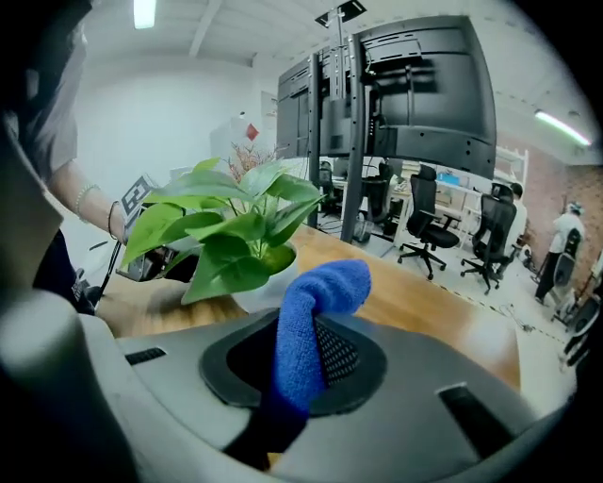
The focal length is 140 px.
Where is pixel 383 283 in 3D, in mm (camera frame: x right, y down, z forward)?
(155, 79, 233)

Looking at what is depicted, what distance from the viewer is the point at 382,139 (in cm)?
41.9

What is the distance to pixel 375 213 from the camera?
1489 mm

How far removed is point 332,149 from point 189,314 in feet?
2.42

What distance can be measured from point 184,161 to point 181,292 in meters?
1.94

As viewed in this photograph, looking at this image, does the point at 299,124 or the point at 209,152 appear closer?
the point at 299,124

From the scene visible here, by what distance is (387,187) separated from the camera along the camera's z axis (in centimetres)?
132.0

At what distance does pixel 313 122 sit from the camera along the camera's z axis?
0.51 m

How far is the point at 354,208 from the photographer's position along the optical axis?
498 millimetres

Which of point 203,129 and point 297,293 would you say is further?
point 203,129

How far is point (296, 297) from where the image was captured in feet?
0.32

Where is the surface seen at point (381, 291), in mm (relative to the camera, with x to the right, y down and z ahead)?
(140, 88, 216)

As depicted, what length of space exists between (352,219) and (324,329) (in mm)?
495

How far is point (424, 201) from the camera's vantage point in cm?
129.9

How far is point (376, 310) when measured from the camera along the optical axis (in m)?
0.18

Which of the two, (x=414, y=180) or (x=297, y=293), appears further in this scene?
(x=414, y=180)

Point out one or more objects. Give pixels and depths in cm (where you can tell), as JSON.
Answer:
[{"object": "blue cloth", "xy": [300, 330], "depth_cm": 8.2}, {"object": "flower pot", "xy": [261, 295]}]

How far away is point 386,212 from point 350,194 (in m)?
1.26
